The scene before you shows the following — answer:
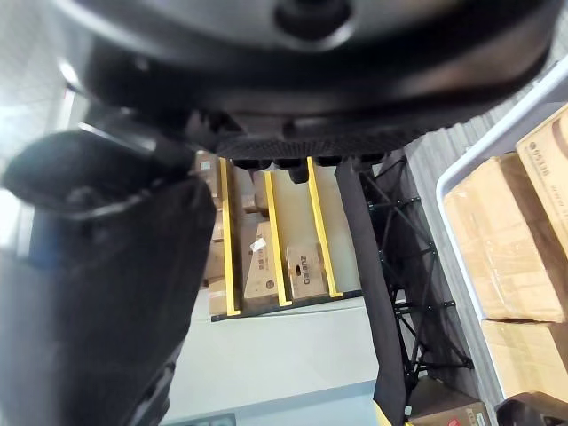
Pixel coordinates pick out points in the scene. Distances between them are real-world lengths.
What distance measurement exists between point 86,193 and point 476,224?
19.86 inches

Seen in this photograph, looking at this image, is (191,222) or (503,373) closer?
(191,222)

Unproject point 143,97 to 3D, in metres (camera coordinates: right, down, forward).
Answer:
(-0.028, -0.023, 0.050)

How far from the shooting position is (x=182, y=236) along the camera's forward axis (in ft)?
0.204

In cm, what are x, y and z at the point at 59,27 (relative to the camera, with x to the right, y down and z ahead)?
(-3.8, -3.1, 4.3)

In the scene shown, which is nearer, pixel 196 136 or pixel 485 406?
pixel 196 136

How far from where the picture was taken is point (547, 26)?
4.3 cm

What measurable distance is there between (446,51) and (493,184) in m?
0.424

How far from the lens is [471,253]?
446mm

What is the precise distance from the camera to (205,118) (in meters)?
0.057

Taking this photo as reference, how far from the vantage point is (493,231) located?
39.3 centimetres

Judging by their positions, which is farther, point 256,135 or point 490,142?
point 490,142

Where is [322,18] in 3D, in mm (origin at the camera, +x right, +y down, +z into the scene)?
(5, -31, 42)

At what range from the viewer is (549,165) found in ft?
0.976

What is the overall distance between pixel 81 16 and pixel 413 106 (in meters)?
0.059

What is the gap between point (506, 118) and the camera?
0.345 m

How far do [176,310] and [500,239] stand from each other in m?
0.460

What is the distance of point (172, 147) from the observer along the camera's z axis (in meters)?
0.060

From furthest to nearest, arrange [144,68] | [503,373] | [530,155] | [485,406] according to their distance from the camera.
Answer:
[485,406]
[503,373]
[530,155]
[144,68]

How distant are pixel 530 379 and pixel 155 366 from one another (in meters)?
0.507

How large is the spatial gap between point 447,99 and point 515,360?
0.500 m

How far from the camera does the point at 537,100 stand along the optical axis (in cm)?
30.5

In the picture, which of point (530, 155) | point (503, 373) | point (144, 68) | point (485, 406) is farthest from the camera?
point (485, 406)
